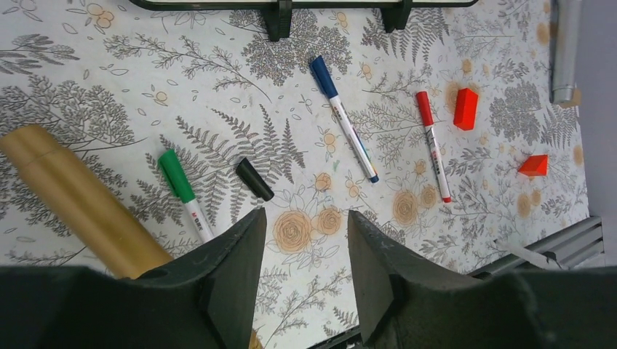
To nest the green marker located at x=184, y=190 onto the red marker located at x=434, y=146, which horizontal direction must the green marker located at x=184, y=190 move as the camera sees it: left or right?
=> right
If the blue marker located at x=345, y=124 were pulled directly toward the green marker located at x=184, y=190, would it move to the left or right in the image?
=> left
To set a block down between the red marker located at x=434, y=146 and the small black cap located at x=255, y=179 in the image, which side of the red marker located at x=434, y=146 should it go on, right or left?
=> left
